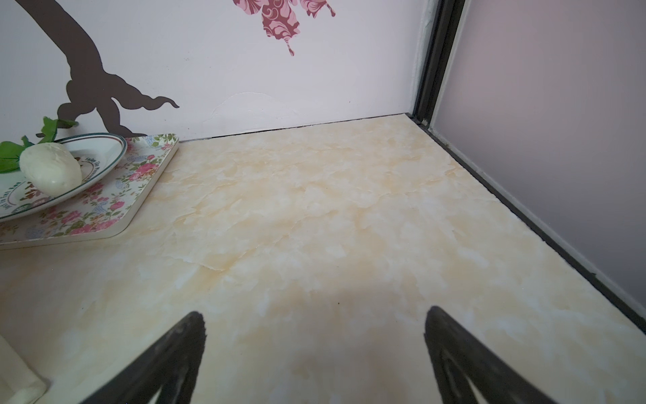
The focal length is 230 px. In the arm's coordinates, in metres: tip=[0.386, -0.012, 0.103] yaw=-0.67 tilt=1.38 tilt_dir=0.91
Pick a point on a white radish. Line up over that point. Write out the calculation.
White radish: pixel (50, 167)
Where the gripper would land: (324, 394)
Error right in the image ~ -0.342 m
Error up in the image ~ 0.200 m
Image right, in the arm's axes = (cos(yaw), sin(yaw)) = (cos(-0.67), sin(-0.67)) = (0.784, -0.621)
Image up, in the arm's axes = (-sin(yaw), cos(yaw)) = (0.621, 0.784)
Move = error right * image right + error up * image up = -0.342 * (0.784, -0.621) + 0.200 * (0.621, 0.784) = (-0.144, 0.369) m
Goal = tip + move = (0.386, -0.012) + (-0.144, 0.369) = (0.242, 0.357) m
Length of the move = sqrt((-0.144)**2 + 0.369**2) = 0.396 m
Already lined up (within 0.02 m)? 0.396 >= 0.02, so no
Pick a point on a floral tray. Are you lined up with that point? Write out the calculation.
Floral tray: pixel (95, 215)
Where the gripper would land: (324, 394)
Error right in the image ~ -0.282 m
Error up in the image ~ 0.162 m
Image right, in the arm's axes = (cos(yaw), sin(yaw)) = (cos(-0.67), sin(-0.67)) = (0.784, -0.621)
Image up, in the arm's axes = (-sin(yaw), cos(yaw)) = (0.621, 0.784)
Move = error right * image right + error up * image up = -0.282 * (0.784, -0.621) + 0.162 * (0.621, 0.784) = (-0.120, 0.302) m
Goal = tip + move = (0.386, -0.012) + (-0.120, 0.302) = (0.266, 0.290) m
Length of the move = sqrt((-0.120)**2 + 0.302**2) = 0.325 m
Lined up (within 0.02 m)? 0.325 >= 0.02, so no
